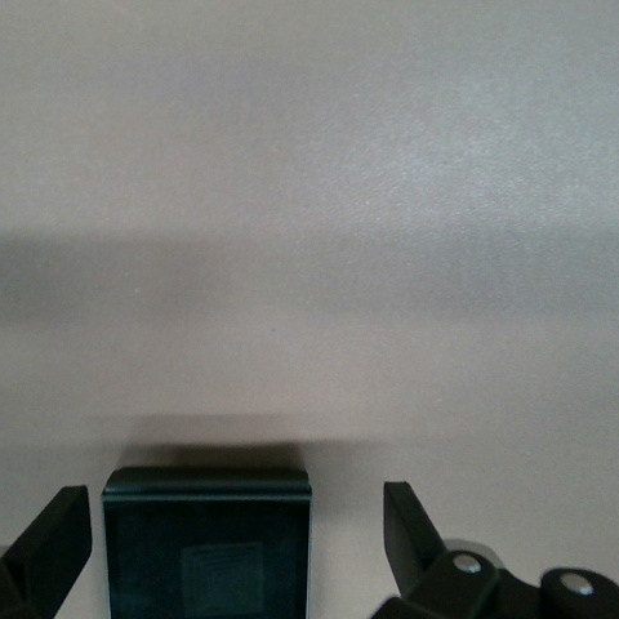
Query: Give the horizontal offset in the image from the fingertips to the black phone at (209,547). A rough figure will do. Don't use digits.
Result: Ten millimetres left.
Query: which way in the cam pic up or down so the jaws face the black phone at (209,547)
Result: Down.
